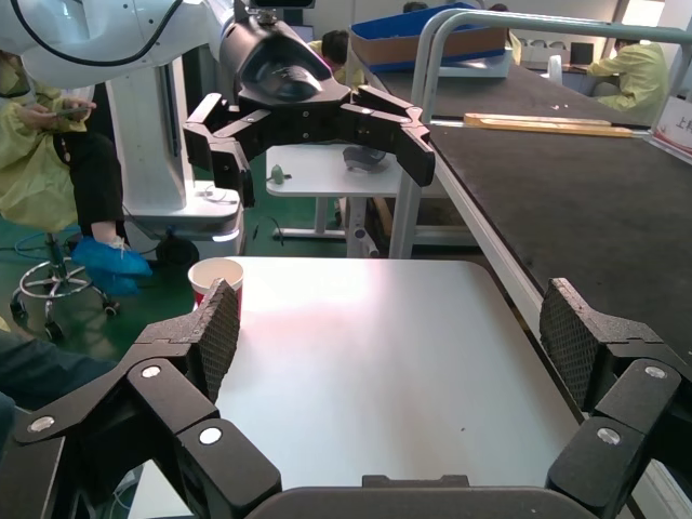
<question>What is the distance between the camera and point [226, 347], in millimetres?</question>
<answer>135</answer>
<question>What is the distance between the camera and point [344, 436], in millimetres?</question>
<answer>601</answer>
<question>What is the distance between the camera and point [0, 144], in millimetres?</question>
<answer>1538</answer>
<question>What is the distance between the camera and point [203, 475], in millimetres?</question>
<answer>76</answer>
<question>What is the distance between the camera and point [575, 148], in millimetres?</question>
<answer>1052</answer>
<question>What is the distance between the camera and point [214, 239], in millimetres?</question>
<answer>2418</answer>
